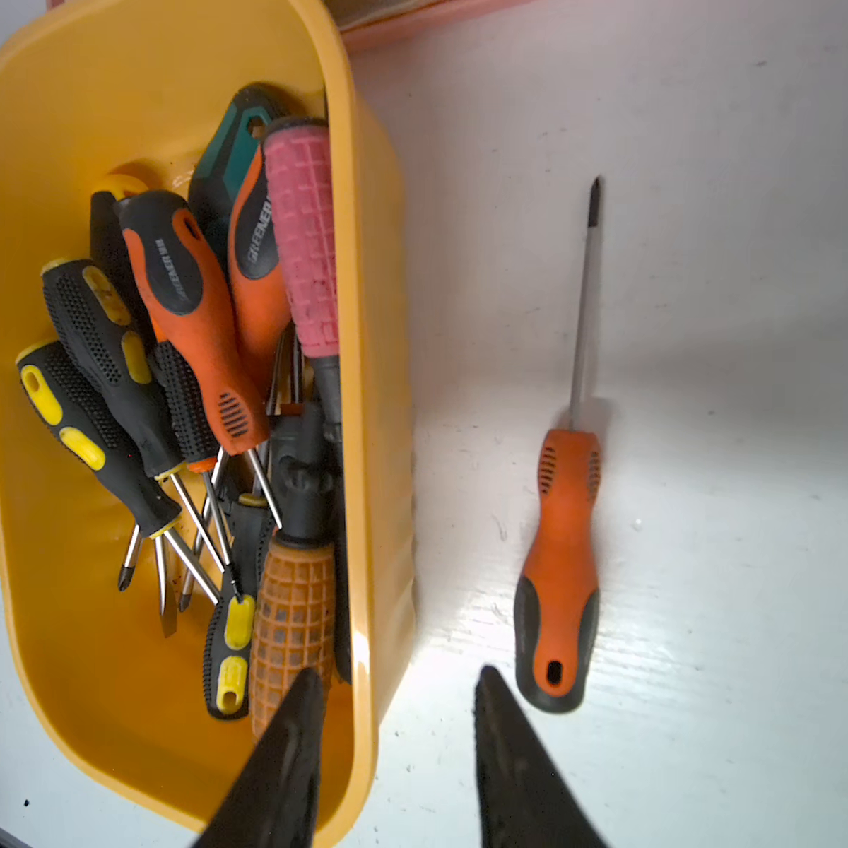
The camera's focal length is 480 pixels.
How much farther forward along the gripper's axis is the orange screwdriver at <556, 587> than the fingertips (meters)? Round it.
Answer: 0.05 meters
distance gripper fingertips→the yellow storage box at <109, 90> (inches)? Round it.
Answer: 8 inches
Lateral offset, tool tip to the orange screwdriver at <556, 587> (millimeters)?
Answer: Right: 49 millimeters
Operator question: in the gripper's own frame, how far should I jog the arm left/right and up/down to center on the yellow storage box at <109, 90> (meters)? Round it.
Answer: Left: 0.11 meters, up: 0.11 meters
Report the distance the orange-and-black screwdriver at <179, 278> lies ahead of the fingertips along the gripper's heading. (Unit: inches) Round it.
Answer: 4 inches
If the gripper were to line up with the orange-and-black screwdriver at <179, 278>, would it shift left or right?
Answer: Left
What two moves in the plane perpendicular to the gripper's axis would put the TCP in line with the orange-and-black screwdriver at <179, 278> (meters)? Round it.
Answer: Left: 0.07 meters, up: 0.06 meters
